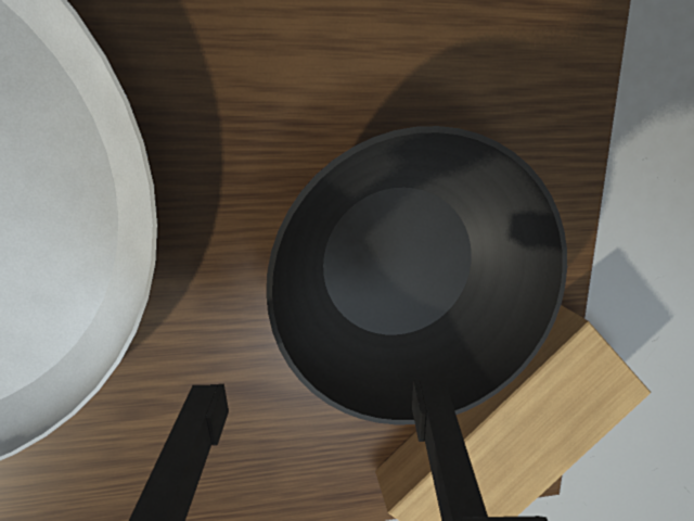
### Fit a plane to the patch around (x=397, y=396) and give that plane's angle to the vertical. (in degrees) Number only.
25

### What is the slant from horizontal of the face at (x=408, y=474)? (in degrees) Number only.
90

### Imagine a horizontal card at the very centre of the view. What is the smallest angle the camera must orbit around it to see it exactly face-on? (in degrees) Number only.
18

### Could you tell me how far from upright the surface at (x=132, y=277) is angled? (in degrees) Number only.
53

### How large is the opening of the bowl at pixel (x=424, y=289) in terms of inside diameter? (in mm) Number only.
109

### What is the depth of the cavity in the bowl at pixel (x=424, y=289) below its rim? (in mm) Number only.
33

